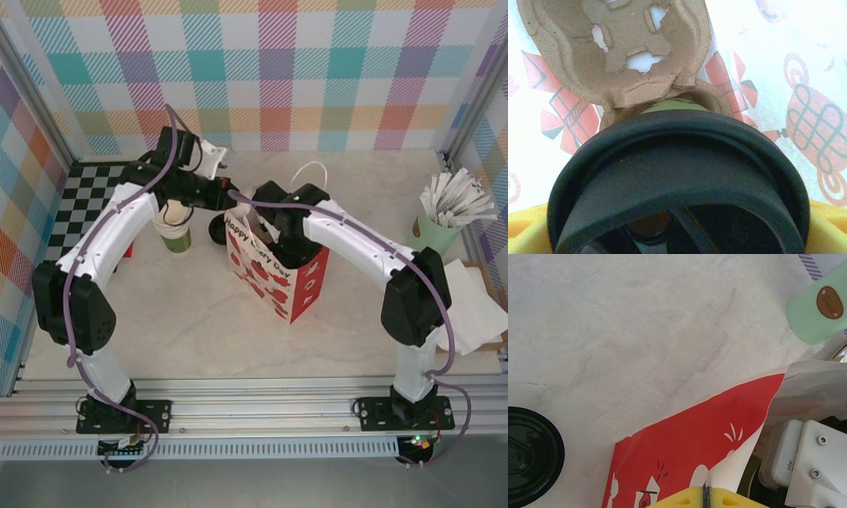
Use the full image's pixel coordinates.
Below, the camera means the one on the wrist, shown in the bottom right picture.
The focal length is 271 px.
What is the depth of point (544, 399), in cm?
28.9
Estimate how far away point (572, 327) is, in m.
0.321
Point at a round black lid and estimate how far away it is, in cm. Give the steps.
Pixel: (517, 458)
Edges: (526, 409), (526, 505)
Size in the image = 505 - 409 = 96 px
Actual size ≈ 8.6 cm
Distance = focal length × actual size / size in the image = 271 × 8.6 / 96 = 24.3 cm
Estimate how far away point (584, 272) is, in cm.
34.6
